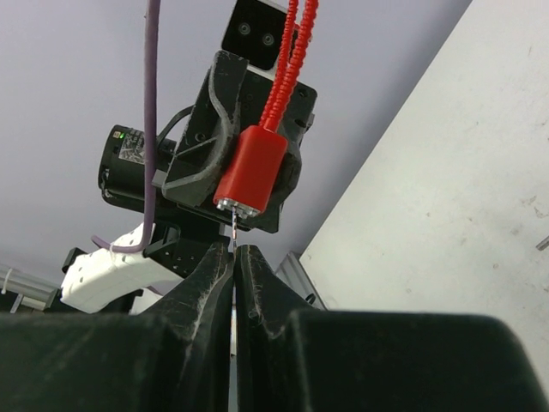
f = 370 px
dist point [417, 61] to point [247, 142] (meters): 0.736
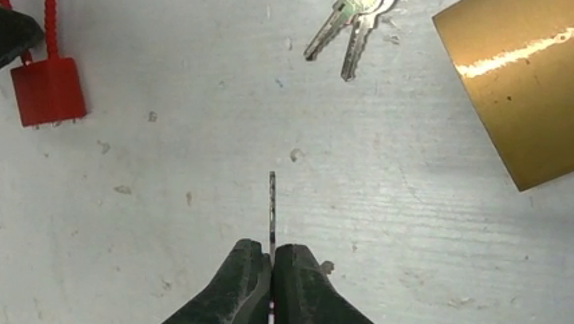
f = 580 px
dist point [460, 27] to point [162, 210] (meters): 0.168
